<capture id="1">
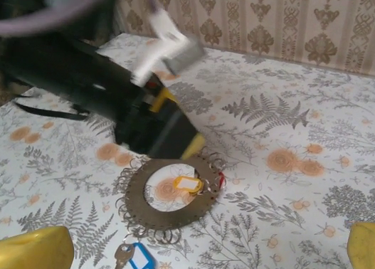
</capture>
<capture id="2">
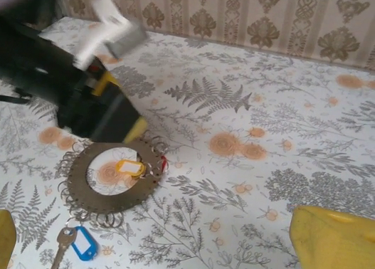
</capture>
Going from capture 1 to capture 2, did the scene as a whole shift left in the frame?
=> yes
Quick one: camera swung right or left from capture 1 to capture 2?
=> right
